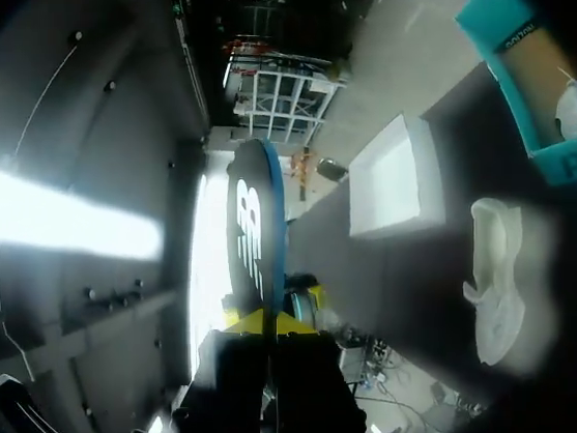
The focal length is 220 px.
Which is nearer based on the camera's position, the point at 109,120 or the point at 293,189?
the point at 109,120

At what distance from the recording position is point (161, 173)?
4.020 meters

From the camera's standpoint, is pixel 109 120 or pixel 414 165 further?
pixel 109 120

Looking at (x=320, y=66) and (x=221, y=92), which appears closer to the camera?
(x=320, y=66)

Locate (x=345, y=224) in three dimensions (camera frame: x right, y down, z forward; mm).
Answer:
(285, 37, 1070)

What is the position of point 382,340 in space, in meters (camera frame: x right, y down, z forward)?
(0.327, 0.409, 0.603)

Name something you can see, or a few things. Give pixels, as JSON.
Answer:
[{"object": "insole", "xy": [256, 238]}]

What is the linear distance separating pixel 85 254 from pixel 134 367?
100.39 inches

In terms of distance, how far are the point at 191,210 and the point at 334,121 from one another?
3.543 meters

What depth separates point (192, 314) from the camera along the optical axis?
4.252 m

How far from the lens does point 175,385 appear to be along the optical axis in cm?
392.3

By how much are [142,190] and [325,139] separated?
3.539 metres

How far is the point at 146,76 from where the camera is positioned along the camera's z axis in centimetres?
243.0

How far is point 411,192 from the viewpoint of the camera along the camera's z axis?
21.87 inches

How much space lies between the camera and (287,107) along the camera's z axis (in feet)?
13.433

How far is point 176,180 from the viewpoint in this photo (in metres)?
4.633

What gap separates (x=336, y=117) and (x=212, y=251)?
143.85 inches

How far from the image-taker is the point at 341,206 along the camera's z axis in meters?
1.136
